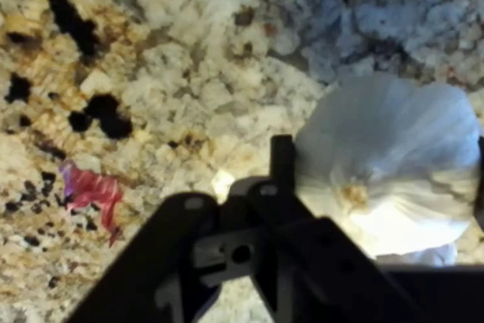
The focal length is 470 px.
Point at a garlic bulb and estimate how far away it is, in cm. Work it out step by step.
Position in the image: (389, 134)
Endpoints: (382, 255), (391, 75)
Apparent size = √((391 − 382)² + (255 − 75)²) = 180 px
Physical size ≈ 5.6 cm
Depth = focal length × physical size / apparent size = 470 × 5.6 / 180 = 14.6 cm
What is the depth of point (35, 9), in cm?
18.9
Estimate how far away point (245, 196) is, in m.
0.121
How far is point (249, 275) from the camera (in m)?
0.123
